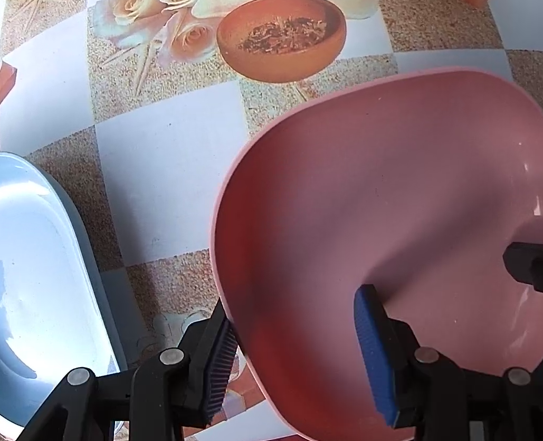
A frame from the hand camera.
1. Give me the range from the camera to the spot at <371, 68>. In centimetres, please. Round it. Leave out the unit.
13
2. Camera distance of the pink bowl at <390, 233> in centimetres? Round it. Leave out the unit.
12
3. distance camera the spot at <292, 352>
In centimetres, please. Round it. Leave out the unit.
12
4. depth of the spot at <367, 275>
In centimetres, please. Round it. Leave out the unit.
12
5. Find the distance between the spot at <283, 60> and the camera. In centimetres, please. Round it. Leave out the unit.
13
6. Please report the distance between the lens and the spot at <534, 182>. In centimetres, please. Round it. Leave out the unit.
11
